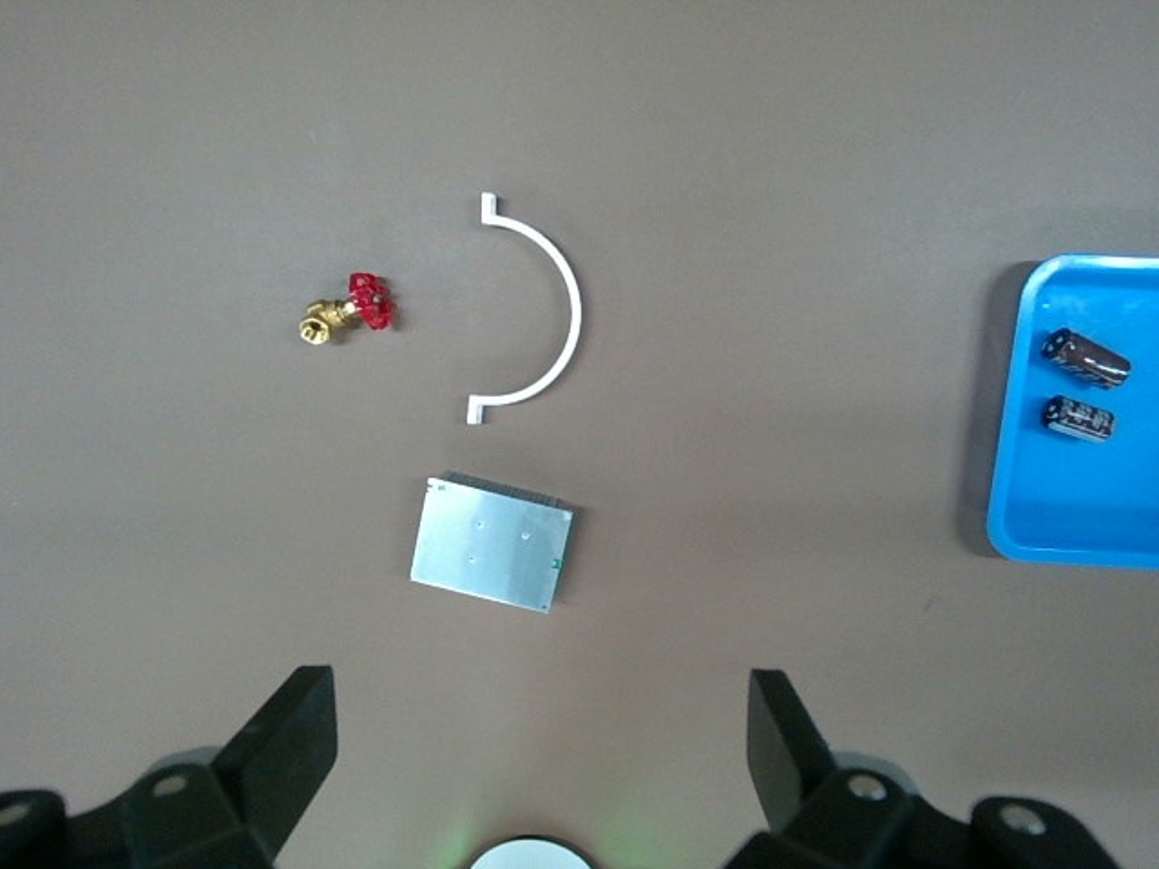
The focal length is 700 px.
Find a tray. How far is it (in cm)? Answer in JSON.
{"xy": [1069, 498], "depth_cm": 62.9}
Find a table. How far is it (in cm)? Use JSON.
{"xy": [544, 761], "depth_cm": 69.9}
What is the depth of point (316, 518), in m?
0.665
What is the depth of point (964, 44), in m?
0.571
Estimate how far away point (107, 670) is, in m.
0.701
